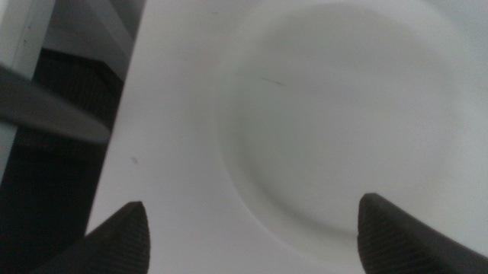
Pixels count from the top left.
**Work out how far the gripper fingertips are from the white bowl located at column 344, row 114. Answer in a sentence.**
It measures 0.135 meters.

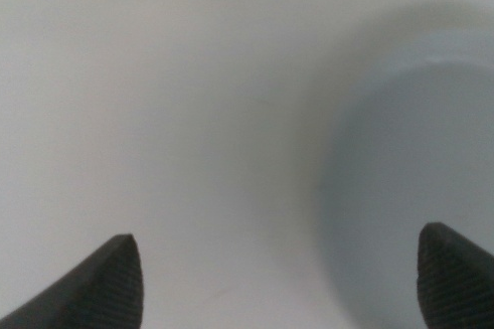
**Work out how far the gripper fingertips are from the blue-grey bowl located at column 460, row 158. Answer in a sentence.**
It measures 0.152 meters.

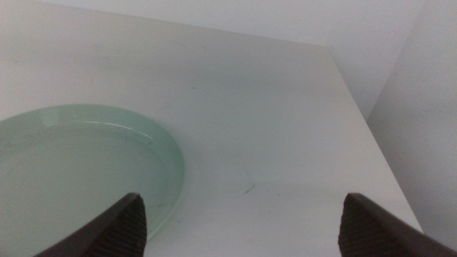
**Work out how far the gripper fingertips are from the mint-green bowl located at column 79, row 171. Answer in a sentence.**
It measures 0.217 meters.

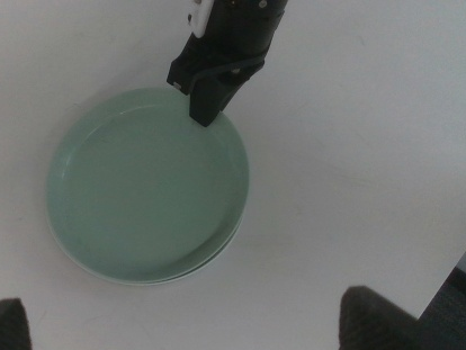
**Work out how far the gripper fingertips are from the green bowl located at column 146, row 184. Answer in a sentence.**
It measures 0.372 meters.

